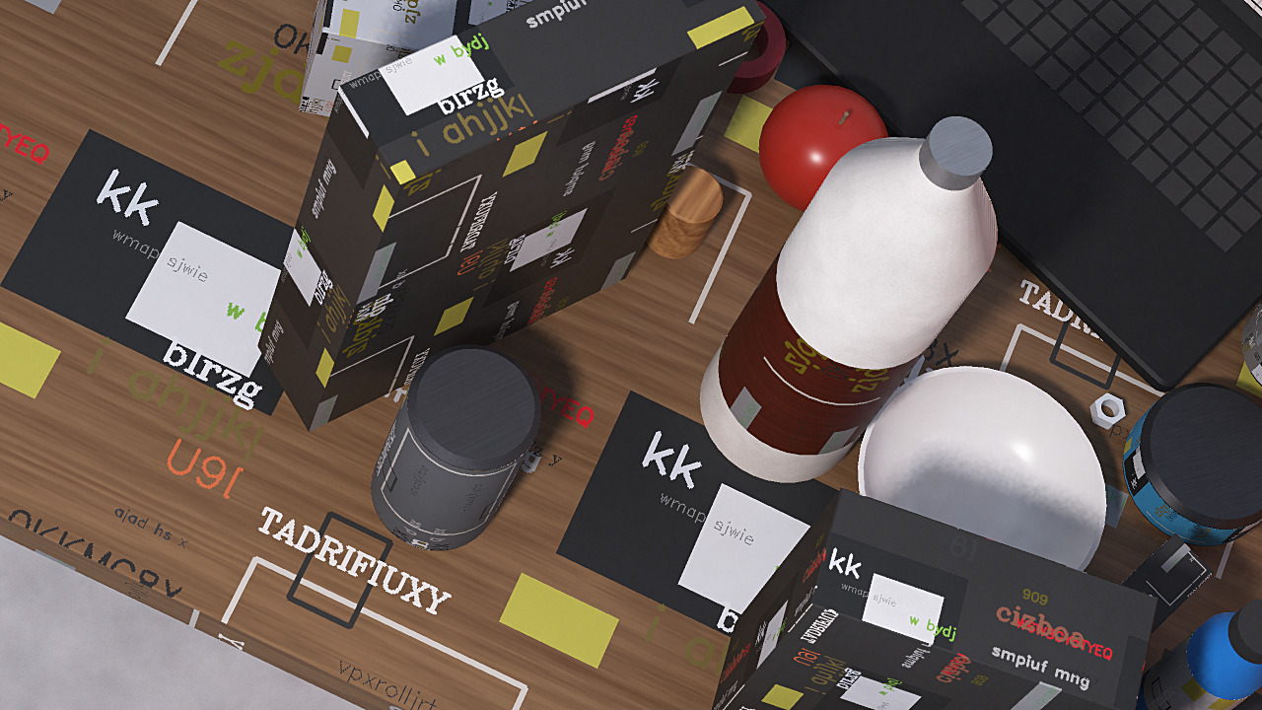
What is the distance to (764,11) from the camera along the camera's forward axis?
6.094 ft

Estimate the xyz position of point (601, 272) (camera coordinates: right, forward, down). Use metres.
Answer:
(-0.015, 1.756, -0.043)

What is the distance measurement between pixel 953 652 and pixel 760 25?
0.30 metres

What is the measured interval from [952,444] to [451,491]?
1.020ft

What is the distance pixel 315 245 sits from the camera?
1585 mm

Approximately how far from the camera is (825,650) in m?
1.57

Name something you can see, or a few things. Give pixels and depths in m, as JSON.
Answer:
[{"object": "bottle", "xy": [852, 301], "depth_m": 1.572}, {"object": "bowl", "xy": [988, 462], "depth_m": 1.794}]

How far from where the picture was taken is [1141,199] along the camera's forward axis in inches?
73.74

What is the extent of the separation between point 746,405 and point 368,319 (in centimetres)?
22.0

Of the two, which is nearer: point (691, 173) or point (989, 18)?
point (691, 173)

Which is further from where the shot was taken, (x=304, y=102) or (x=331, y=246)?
(x=304, y=102)

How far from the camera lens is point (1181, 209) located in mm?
1875

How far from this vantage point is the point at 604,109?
4.990 feet

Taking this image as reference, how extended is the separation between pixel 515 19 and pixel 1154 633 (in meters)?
0.53

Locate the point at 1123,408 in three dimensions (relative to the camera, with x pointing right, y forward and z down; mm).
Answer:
(269, 1821, 29)

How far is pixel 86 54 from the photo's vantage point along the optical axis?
5.817 feet

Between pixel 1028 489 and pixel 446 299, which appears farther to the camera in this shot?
pixel 1028 489

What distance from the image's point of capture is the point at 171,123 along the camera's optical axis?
176.8 cm
